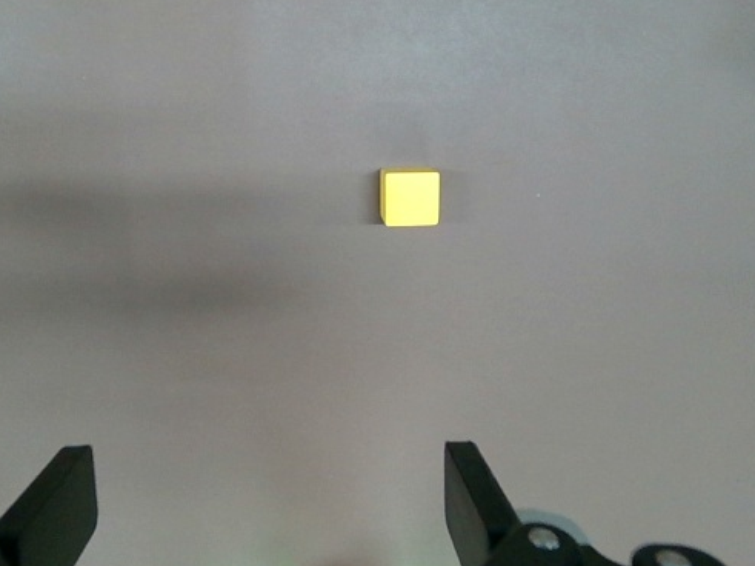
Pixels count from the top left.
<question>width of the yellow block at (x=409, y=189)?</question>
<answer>5.3 cm</answer>
